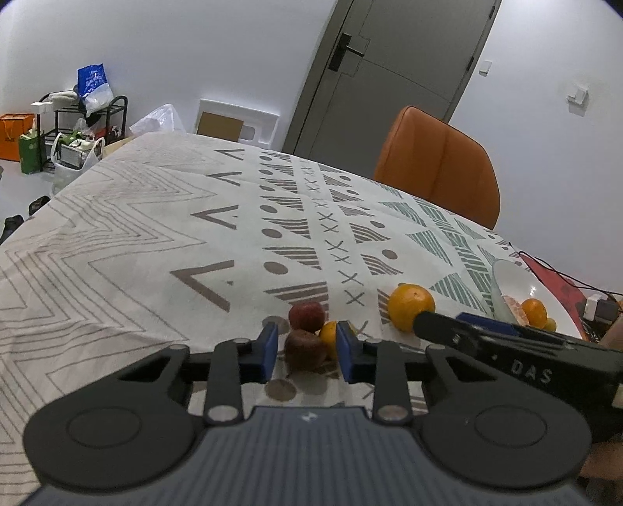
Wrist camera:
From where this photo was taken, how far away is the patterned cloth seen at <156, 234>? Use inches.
About 7.9 inches
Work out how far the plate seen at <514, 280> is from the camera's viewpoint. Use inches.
About 12.7 inches
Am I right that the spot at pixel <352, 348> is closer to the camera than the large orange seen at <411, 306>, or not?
Yes
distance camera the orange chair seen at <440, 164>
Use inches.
About 28.5 inches
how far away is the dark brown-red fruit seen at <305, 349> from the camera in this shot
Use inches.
About 6.1 inches
